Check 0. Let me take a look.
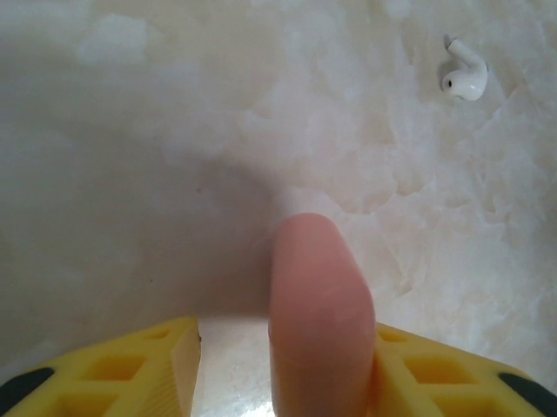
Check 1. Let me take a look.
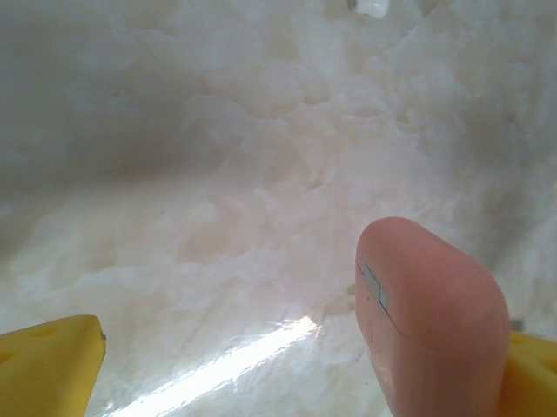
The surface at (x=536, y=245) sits 34 cm from the camera.
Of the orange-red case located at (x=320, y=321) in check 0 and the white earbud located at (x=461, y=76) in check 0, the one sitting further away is the white earbud.
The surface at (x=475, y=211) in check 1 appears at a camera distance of 28 cm.
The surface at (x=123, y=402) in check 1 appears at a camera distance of 14 cm.
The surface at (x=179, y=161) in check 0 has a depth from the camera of 10 cm.
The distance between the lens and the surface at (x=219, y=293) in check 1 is 16 cm.
